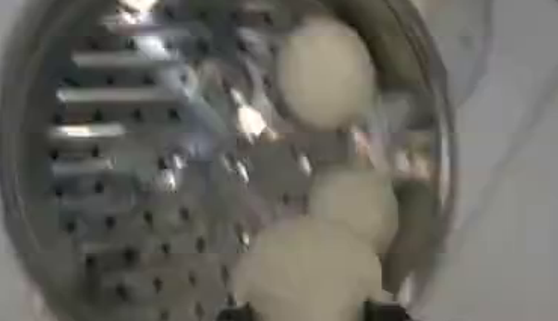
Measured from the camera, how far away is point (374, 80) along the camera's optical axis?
1.286 feet

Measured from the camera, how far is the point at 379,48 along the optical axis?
376mm

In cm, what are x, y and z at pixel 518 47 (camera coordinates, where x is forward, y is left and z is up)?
(69.7, -33.7, 15.8)

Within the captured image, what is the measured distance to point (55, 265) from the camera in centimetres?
29.4

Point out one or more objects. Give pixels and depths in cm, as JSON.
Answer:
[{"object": "basket floor", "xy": [134, 142], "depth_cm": 33.3}]

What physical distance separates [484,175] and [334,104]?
39.9cm

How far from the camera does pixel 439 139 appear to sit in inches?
14.09

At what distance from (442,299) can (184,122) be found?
0.404 meters

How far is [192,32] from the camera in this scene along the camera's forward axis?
35.5cm

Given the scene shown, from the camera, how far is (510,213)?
603mm

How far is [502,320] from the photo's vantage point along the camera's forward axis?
506 millimetres

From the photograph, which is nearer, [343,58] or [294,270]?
[294,270]

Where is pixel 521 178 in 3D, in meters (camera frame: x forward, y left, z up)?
(0.633, -0.316, -0.024)

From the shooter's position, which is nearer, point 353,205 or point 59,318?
point 59,318

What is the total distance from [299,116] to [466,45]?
387mm

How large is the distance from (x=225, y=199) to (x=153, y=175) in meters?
0.054

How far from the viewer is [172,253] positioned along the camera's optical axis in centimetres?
34.0

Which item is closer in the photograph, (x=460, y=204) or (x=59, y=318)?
(x=59, y=318)
